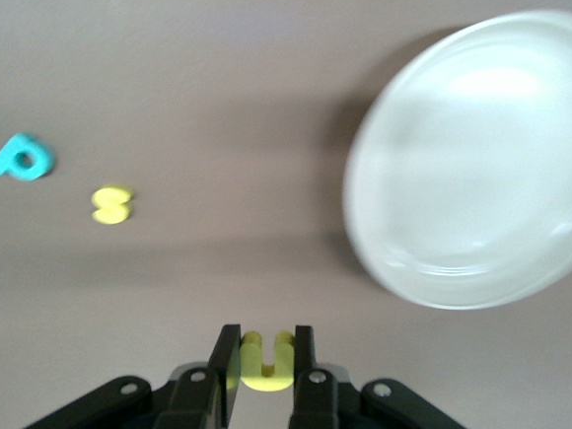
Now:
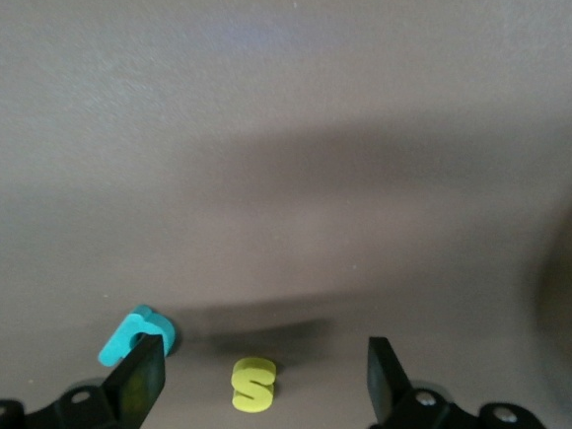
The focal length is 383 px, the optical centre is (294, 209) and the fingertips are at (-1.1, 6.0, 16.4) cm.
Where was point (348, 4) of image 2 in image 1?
out of view
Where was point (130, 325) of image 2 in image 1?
[13, 147]
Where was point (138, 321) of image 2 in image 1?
[19, 144]
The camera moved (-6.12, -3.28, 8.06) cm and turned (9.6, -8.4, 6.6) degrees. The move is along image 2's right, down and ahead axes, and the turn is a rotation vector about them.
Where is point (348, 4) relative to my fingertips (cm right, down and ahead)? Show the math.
Same point in image 1: out of view, so can't triangulate
Depth ≈ 14.7 cm
Right of the camera = (x - centre x) · depth / focal length = (348 - 294) · 14.7 / 383 = 2.1 cm
Down from the camera = (y - centre y) · depth / focal length = (4 - 209) · 14.7 / 383 = -7.9 cm
From the fingertips = (right, down, depth) - fingertips = (2.1, -7.9, 14.7) - (-1.1, 6.0, 16.4) = (3.2, -13.9, -1.7) cm
Is that point where the fingertips would close? no
